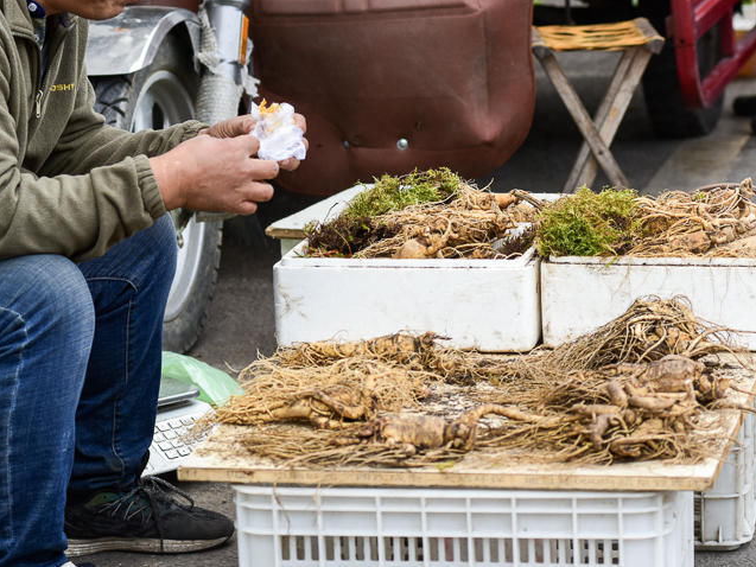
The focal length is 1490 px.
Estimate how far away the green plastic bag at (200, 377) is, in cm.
363.6
